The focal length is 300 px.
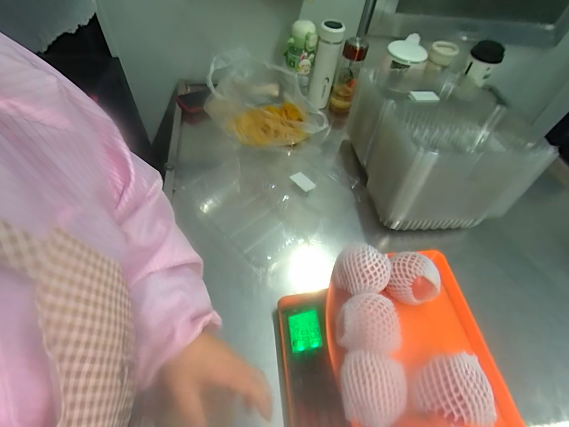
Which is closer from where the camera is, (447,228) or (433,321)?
(433,321)

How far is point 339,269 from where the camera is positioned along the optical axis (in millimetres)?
432

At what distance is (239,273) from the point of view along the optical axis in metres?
0.597

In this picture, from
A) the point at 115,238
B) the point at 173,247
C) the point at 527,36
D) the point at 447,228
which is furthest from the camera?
the point at 527,36

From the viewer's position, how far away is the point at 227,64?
67.3cm

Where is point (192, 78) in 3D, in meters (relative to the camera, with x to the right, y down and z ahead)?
(-0.275, -0.401, 0.881)

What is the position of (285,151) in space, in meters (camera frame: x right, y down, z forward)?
(0.003, -0.168, 0.806)

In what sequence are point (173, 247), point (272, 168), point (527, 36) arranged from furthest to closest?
point (527, 36), point (272, 168), point (173, 247)

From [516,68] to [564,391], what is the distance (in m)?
0.957

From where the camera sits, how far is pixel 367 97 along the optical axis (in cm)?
69.6

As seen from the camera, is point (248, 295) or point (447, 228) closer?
point (248, 295)

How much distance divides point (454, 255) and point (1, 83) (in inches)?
29.58

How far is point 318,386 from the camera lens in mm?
435

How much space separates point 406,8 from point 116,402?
4.509 ft

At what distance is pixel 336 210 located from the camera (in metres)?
0.722

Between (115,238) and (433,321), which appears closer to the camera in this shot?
(115,238)

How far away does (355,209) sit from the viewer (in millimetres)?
723

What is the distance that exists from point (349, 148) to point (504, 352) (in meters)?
0.578

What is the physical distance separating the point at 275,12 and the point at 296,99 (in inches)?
8.55

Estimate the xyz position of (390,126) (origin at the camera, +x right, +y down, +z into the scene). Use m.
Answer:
(0.221, -0.183, 0.619)

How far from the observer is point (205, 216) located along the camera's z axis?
0.615 meters

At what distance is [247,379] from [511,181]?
21.63 inches

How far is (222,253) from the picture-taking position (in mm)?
612
